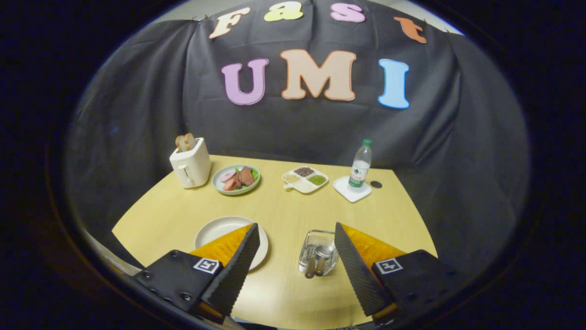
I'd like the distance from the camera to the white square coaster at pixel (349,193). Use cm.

56.8

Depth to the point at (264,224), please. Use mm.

449

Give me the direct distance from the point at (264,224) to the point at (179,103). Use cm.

103.9

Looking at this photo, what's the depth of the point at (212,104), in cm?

80.4

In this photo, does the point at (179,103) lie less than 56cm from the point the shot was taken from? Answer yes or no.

no

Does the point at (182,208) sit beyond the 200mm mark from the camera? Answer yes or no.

yes

